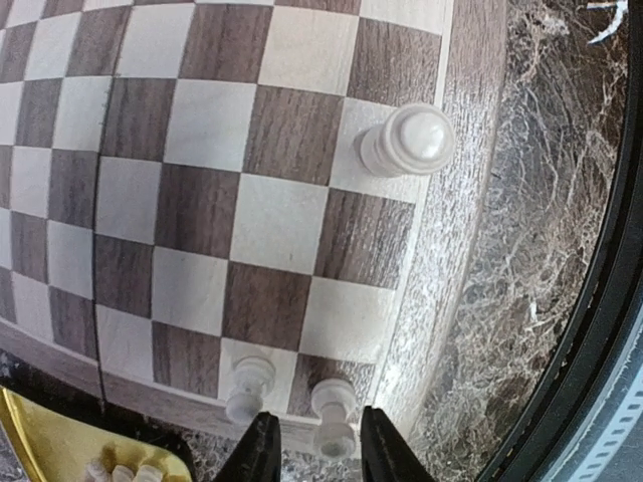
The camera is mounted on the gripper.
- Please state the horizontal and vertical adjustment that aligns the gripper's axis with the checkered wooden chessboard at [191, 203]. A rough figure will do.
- left 4 cm; up 5 cm
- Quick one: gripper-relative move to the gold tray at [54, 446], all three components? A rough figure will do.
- left 20 cm; down 13 cm; forward 4 cm
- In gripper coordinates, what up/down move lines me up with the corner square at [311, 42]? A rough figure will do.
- up 11 cm
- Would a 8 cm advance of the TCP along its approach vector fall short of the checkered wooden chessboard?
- nope
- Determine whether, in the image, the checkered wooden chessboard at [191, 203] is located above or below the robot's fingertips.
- above
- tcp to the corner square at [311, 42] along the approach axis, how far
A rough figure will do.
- ~6 cm
